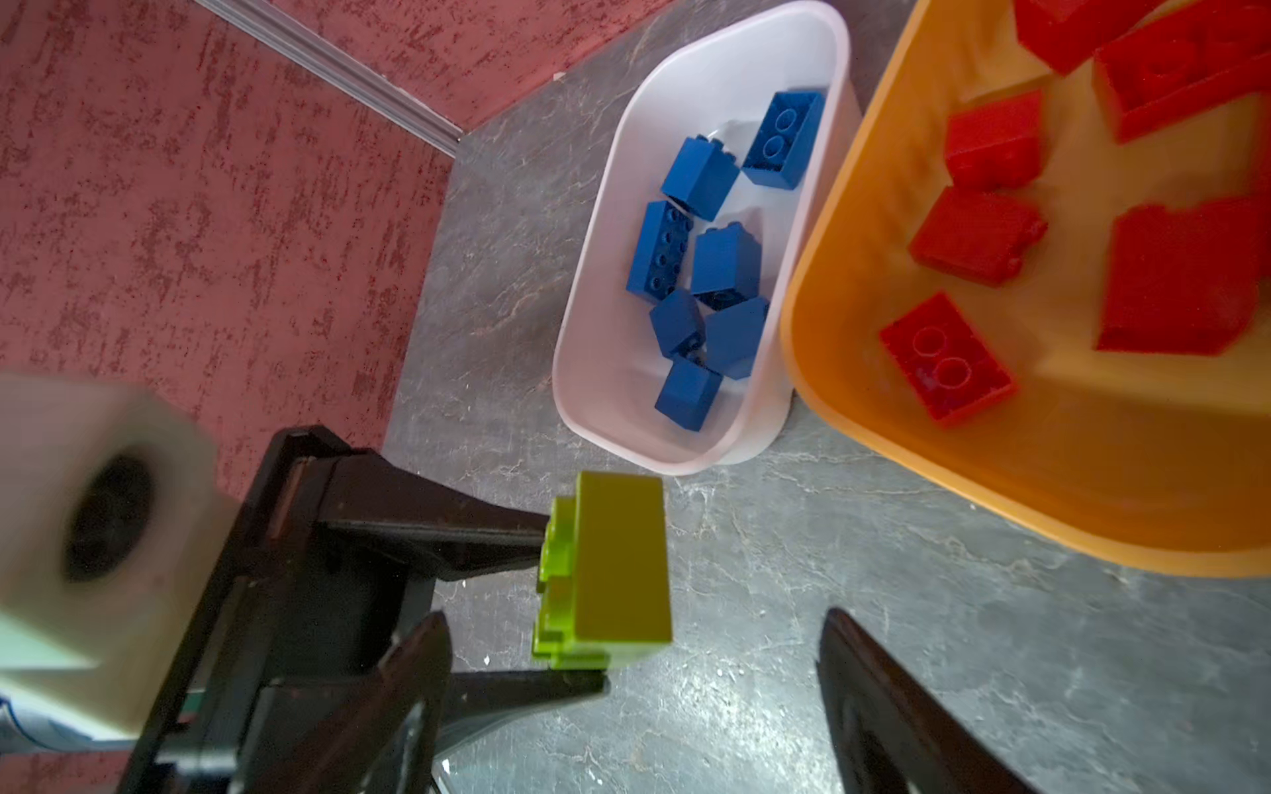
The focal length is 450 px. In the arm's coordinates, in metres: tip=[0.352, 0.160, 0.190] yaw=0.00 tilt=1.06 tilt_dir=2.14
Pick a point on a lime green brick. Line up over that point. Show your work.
Lime green brick: at (602, 624)
Going straight down, the gripper lands at: (622, 640)
Gap right in the image ≈ 0.005 m (measured parallel to the ground, though from here the point appears left of the landing spot)
Gap up in the image ≈ 0.004 m
Image right, in the arm's axes = (cos(yaw), sin(yaw)) = (cos(0.00), sin(0.00)) = (1.000, 0.000)
Image up, in the arm's axes = (-sin(yaw), cos(yaw)) = (0.000, 1.000)
Move = gap right × image right + gap up × image up = 0.005 × (1.000, 0.000) + 0.004 × (0.000, 1.000) = (0.005, 0.004) m
New position = tip + move = (0.352, 0.160) + (0.005, 0.004) = (0.357, 0.164) m
Distance to move = √(0.005² + 0.004²) = 0.006 m
Lined up already (within 0.02 m)? 0.006 < 0.02, so yes
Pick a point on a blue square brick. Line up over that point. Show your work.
Blue square brick: at (730, 252)
Going straight down, the gripper lands at: (622, 640)
Gap right in the image ≈ -0.037 m (measured parallel to the ground, though from here the point appears right of the landing spot)
Gap up in the image ≈ 0.180 m
Image right, in the arm's axes = (cos(yaw), sin(yaw)) = (cos(0.00), sin(0.00)) = (1.000, 0.000)
Image up, in the arm's axes = (-sin(yaw), cos(yaw)) = (0.000, 1.000)
Move = gap right × image right + gap up × image up = -0.037 × (1.000, 0.000) + 0.180 × (0.000, 1.000) = (-0.037, 0.180) m
New position = tip + move = (0.352, 0.160) + (-0.037, 0.180) = (0.315, 0.340) m
Distance to move = √((-0.037)² + 0.180²) = 0.184 m
Lined up already (within 0.02 m)? 0.184 ≥ 0.02, so no
